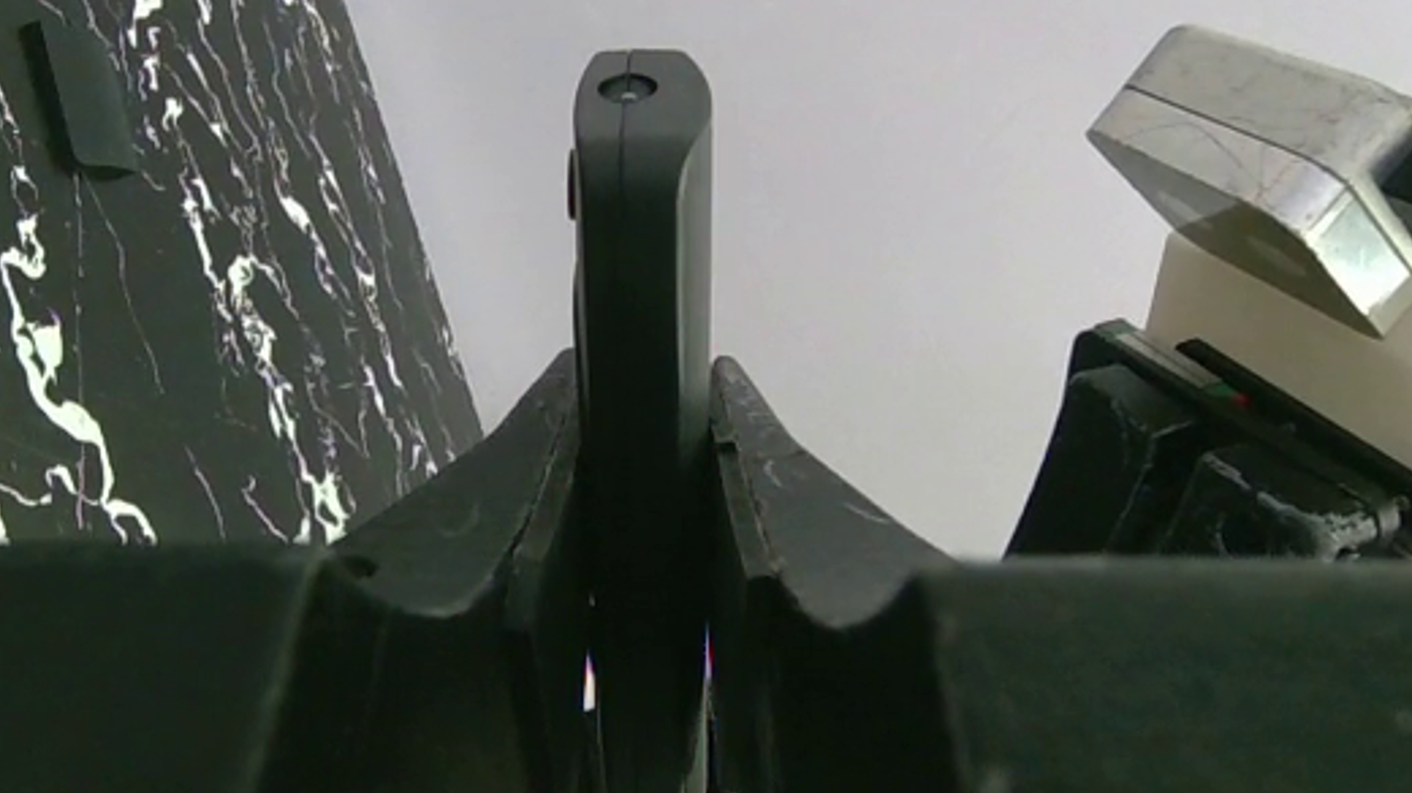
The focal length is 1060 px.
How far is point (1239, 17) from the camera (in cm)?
73.9
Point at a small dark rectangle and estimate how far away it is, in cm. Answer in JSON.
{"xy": [77, 77], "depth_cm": 40.2}
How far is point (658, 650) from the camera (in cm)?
10.8
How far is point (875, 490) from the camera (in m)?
0.80
